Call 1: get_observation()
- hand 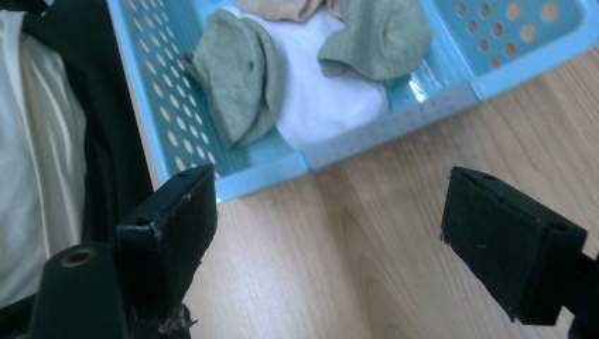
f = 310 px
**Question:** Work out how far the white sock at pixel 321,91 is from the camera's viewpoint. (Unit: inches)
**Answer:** Approx. 8.0 inches.

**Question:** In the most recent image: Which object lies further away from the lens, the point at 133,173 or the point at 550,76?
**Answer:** The point at 133,173.

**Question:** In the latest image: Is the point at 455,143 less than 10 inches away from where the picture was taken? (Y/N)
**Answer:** Y.

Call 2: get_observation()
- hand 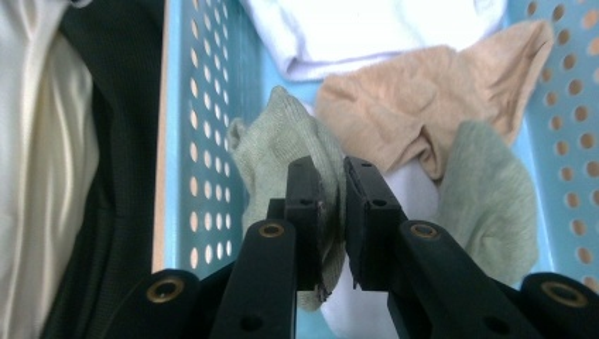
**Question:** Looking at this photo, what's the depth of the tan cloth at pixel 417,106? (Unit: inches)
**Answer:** Approx. 7.3 inches.

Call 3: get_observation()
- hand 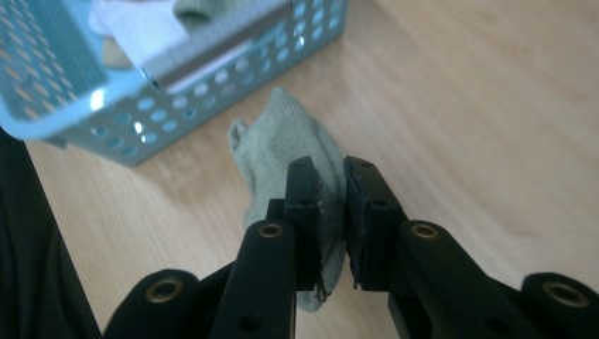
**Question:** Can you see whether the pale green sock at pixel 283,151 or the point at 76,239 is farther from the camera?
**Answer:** The point at 76,239.

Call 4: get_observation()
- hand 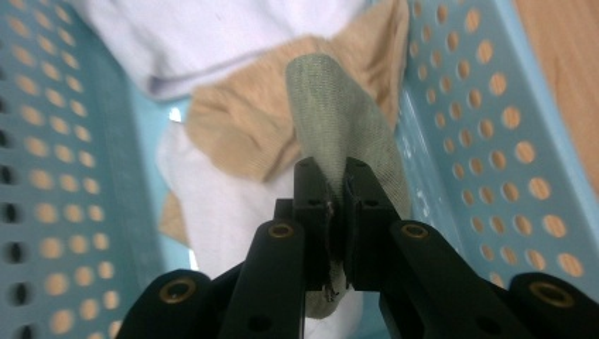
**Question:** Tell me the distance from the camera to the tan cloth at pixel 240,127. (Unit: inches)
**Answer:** Approx. 6.8 inches.

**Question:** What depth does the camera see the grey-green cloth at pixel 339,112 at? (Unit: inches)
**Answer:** Approx. 3.4 inches.

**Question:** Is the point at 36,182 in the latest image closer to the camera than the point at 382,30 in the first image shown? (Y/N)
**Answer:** Y.

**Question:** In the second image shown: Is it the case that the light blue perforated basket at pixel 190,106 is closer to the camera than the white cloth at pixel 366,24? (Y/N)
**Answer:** Y.

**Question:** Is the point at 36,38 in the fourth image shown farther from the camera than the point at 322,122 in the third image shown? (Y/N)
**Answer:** N.

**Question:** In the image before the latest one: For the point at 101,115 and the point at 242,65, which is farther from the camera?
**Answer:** The point at 242,65.

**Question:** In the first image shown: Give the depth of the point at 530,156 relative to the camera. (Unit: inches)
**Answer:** Approx. 8.0 inches.

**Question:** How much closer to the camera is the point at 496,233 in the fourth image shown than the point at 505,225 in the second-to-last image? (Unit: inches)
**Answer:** 1.7 inches.

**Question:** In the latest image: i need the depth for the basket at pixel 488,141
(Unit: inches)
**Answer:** Approx. 5.5 inches.

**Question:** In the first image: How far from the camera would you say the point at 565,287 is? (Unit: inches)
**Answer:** Approx. 2.5 inches.

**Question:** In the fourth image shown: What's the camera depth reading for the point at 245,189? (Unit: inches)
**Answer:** Approx. 6.4 inches.

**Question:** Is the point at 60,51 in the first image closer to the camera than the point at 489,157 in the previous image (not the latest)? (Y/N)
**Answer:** N.

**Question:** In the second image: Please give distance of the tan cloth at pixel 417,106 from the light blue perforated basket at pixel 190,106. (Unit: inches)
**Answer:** Approx. 5.2 inches.

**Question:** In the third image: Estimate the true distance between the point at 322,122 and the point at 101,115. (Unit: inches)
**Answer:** Approx. 5.3 inches.

